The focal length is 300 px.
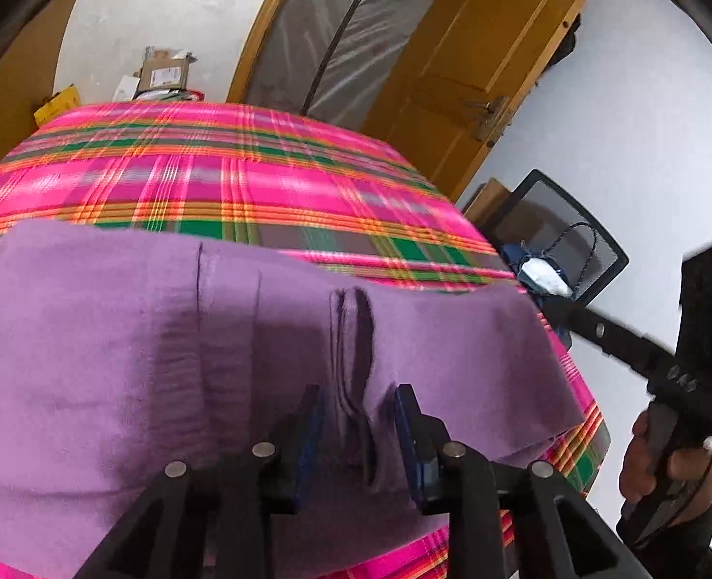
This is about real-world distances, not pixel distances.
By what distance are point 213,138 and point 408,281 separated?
320 mm

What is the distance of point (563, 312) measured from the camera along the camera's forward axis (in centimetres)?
13.8

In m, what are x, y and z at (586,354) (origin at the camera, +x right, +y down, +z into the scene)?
(0.746, 0.191, 0.724)

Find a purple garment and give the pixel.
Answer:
(121, 338)

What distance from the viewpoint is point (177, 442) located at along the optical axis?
81 mm

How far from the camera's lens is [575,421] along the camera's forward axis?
158mm

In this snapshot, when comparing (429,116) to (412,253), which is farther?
(429,116)

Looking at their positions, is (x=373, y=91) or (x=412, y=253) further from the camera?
(x=373, y=91)

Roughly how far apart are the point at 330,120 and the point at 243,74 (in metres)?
0.689

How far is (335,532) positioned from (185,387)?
8.6 cm

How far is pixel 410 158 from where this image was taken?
117.3 cm

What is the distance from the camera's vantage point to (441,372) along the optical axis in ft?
0.493

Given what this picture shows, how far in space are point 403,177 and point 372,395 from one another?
451mm

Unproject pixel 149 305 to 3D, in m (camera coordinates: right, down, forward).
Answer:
(-0.093, 0.005, 0.109)

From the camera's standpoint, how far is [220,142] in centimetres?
32.8

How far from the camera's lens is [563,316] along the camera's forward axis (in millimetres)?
138

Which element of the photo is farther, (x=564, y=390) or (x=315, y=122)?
(x=315, y=122)

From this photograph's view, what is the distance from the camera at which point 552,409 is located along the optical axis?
0.531 ft
